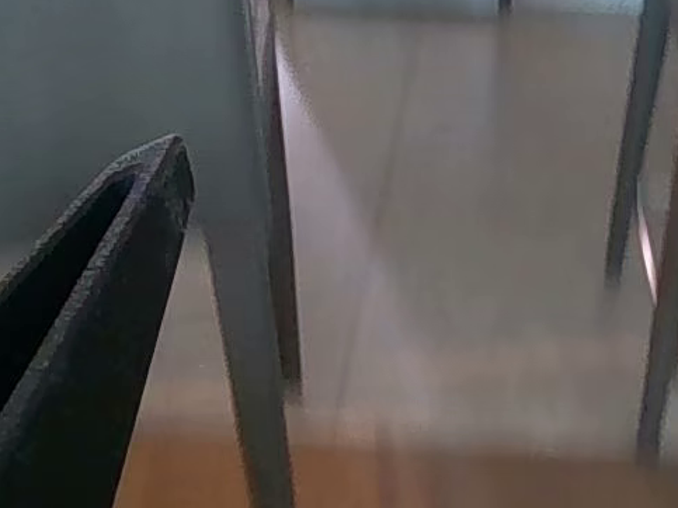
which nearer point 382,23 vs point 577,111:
point 577,111
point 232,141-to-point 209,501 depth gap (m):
0.5
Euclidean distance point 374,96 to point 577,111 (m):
0.5
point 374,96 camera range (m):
2.1
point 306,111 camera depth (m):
2.0
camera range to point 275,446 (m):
0.8
